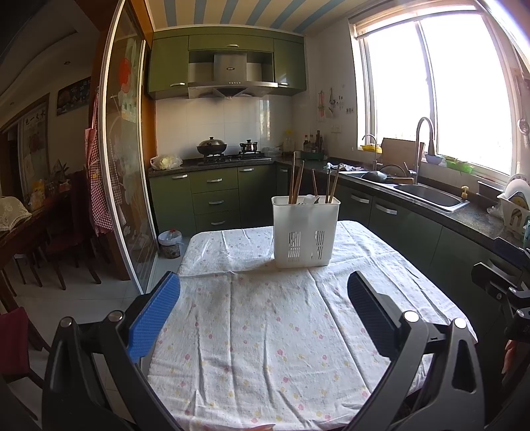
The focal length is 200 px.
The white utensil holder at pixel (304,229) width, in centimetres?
roughly 13.7 centimetres
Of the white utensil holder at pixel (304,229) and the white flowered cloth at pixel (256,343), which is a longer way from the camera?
It's the white utensil holder.
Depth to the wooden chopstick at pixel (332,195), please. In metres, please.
Depth: 0.452 metres.
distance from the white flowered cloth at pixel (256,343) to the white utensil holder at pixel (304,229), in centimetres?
Roughly 24.8 centimetres.
